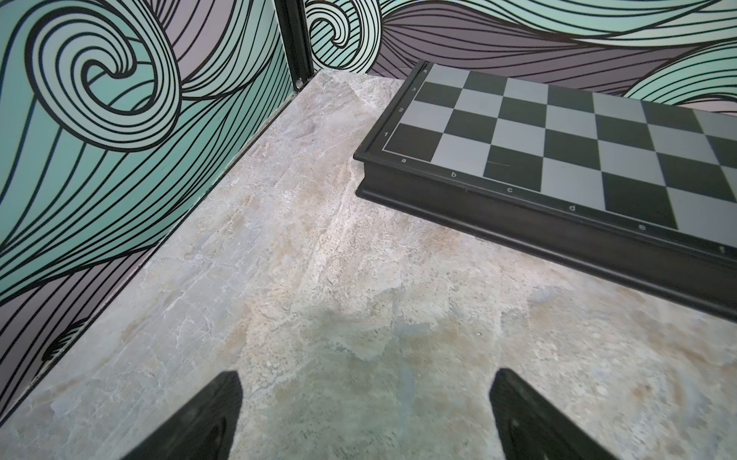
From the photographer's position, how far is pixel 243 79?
0.32 meters

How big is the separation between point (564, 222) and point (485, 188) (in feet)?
0.18

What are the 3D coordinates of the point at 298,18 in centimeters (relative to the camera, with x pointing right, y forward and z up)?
(-9.1, 36.2, 28.4)

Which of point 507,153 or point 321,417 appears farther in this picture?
point 507,153

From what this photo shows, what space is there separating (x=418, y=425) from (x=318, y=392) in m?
0.06

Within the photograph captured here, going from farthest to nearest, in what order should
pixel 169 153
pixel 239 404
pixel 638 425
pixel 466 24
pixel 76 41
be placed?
pixel 466 24
pixel 169 153
pixel 76 41
pixel 638 425
pixel 239 404

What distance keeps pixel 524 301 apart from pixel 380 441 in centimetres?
12.5

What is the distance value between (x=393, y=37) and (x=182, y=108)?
284mm

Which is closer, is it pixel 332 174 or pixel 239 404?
pixel 239 404

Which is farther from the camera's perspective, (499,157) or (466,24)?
(466,24)

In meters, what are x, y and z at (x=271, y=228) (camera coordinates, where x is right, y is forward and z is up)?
(-0.079, 0.222, 0.005)

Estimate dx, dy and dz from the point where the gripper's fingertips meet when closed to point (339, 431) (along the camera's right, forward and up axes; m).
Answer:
(-0.013, 0.047, -0.051)

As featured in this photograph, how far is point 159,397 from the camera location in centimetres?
15.5

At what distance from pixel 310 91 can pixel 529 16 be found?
0.915 feet

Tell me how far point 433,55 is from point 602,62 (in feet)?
0.67

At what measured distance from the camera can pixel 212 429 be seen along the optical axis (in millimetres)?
78

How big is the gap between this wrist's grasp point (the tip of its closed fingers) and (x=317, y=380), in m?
0.07

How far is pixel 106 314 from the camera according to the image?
0.18 metres

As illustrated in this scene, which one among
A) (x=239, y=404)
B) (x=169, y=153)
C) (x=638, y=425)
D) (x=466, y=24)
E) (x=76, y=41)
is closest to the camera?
(x=239, y=404)

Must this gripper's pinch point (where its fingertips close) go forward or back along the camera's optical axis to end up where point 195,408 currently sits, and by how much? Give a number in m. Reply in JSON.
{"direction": "back", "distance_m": 0.021}

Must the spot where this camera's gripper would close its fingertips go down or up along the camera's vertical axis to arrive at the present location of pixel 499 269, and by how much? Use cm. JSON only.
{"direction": "up", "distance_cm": 2.6}

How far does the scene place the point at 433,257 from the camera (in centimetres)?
20.1

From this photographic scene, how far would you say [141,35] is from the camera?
214 mm

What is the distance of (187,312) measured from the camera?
0.18 metres

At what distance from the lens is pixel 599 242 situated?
0.17 meters

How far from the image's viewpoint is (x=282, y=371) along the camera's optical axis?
0.524ft

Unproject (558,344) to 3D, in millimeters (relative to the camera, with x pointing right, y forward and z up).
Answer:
(123, 162, -64)
